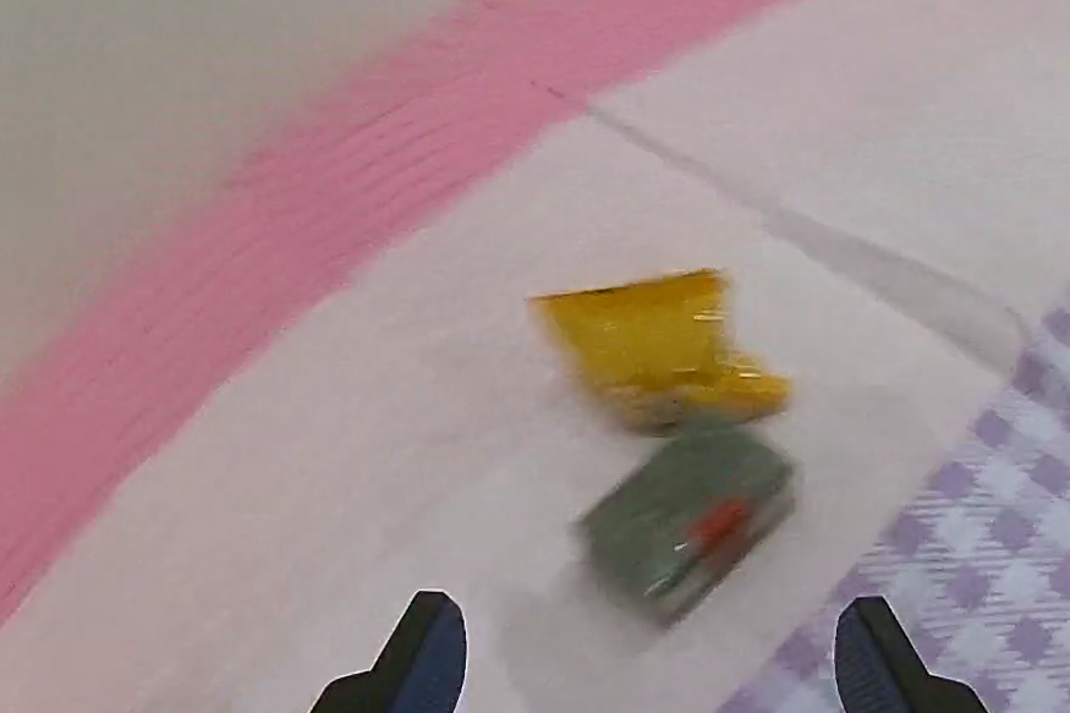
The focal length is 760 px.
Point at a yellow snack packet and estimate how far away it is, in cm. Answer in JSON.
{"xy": [663, 349], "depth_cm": 24.5}
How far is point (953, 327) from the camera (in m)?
0.272
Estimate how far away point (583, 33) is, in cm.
42.6
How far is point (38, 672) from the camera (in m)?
0.244
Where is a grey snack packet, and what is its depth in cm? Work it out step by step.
Position in the image: (687, 522)
Edge pixels: (639, 465), (735, 564)
Size in the image = sqrt((735 - 639)^2 + (564 - 465)^2) = 138 px
Actual size: about 4.2 cm
Depth = focal length * actual size / size in the image = 760 * 4.2 / 138 = 23.1 cm
